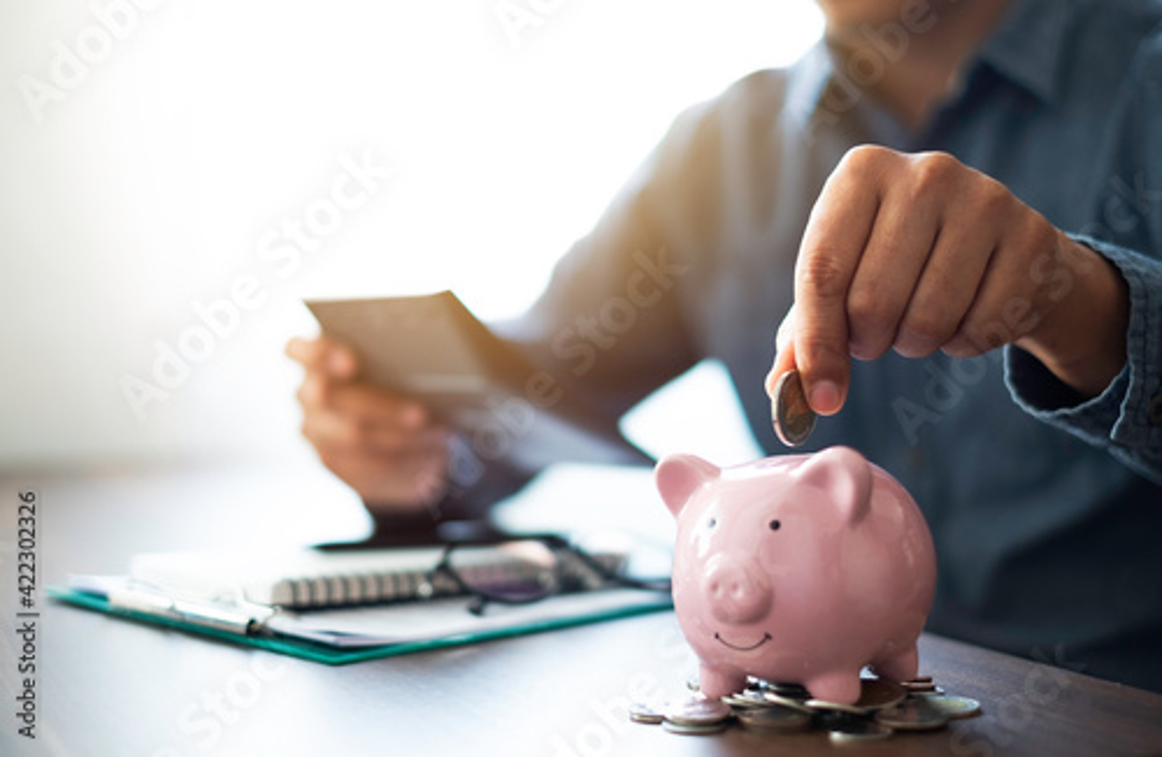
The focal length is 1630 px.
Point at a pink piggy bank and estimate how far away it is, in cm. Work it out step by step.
Position in the image: (798, 570)
Edges: (658, 488), (923, 623)
Size in pixels = √((923 - 658)² + (623 - 488)²) = 297 px
Physical size ≈ 9.9 cm
Distance = focal length · physical size / size in pixels = 1630 · 9.9 / 297 = 54.3 cm
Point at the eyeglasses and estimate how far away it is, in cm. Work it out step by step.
Position in the image: (531, 572)
Edges: (431, 572), (668, 579)
Size in pixels = √((668 - 431)² + (579 - 572)²) = 237 px
Physical size ≈ 10.9 cm
Distance = focal length · physical size / size in pixels = 1630 · 10.9 / 237 = 75.0 cm
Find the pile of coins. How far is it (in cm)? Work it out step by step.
Position in the image: (812, 714)
Edges: (630, 714), (979, 704)
Size in pixels = √((979 - 630)² + (714 - 704)²) = 349 px
Physical size ≈ 11.6 cm
Distance = focal length · physical size / size in pixels = 1630 · 11.6 / 349 = 54.2 cm
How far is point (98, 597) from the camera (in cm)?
72.9
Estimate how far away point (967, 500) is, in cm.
85.6
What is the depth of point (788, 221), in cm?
98.1
